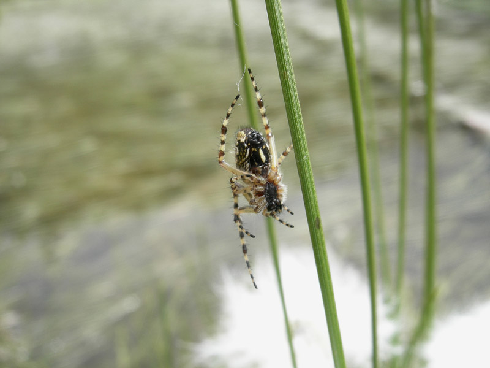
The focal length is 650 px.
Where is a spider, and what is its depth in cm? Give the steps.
Location: (255, 172)
Opposite edges: (249, 69), (256, 287)
Size in pixels = sqrt((256 - 249)^2 + (287 - 69)^2) = 218 px
Real size: about 2.5 cm
Distance from the camera = focal length * real size / size in pixels = 650 * 2.5 / 218 = 7.5 cm
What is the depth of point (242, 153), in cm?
7.4
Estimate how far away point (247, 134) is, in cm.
7.3
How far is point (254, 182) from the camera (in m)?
0.076
